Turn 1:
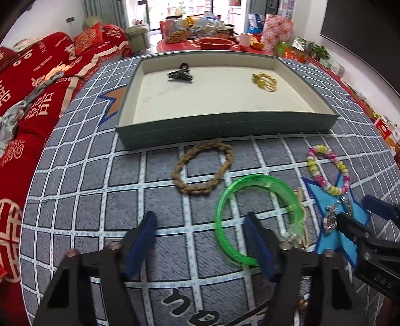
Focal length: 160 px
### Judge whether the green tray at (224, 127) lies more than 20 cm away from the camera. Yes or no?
No.

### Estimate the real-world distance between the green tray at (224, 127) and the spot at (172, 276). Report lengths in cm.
Around 14.1 cm.

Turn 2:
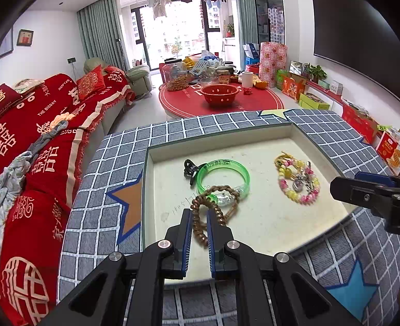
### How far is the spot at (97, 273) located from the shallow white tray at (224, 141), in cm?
Around 26.6 cm.

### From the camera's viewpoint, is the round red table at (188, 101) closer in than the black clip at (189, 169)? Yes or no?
No.

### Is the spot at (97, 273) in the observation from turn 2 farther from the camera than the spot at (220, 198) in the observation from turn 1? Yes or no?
No.

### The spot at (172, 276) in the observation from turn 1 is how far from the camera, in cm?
Around 9.6 cm.

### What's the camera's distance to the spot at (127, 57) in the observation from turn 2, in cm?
Around 242.8 cm.

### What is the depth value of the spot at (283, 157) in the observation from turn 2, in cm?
Around 25.0 cm.

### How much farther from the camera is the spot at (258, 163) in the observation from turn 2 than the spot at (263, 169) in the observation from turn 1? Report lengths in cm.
10.4 cm.

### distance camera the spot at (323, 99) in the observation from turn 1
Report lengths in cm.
Around 18.5 cm.

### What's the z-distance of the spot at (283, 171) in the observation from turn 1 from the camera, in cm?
Around 14.7 cm.

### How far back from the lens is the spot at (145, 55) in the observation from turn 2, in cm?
Around 350.0 cm.

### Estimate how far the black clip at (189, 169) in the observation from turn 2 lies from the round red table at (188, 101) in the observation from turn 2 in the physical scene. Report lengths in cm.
Around 66.1 cm.

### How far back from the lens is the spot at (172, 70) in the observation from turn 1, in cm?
Around 27.1 cm.

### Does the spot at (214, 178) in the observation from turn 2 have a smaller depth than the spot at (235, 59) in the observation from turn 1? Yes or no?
Yes.

